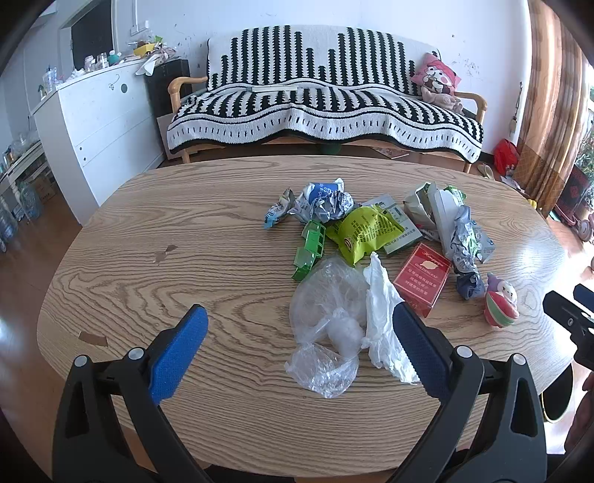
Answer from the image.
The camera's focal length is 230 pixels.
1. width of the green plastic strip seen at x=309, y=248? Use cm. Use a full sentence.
A grasp on the green plastic strip seen at x=309, y=248 requires a jaw opening of about 2.9 cm.
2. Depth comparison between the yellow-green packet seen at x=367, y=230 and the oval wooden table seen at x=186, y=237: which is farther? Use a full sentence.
In terms of distance to the camera, between the yellow-green packet seen at x=367, y=230 and the oval wooden table seen at x=186, y=237 the larger belongs to the oval wooden table.
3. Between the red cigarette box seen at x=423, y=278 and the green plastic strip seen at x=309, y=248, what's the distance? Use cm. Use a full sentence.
The green plastic strip seen at x=309, y=248 lies at a distance from the red cigarette box seen at x=423, y=278 of about 13.6 cm.
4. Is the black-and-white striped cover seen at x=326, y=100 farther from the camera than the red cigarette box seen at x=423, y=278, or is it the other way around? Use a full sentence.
Comparing the red cigarette box seen at x=423, y=278 and the black-and-white striped cover seen at x=326, y=100, the more distant object is the black-and-white striped cover.
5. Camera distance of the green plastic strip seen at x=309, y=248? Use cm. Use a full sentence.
The green plastic strip seen at x=309, y=248 sits 25.2 cm from the camera.
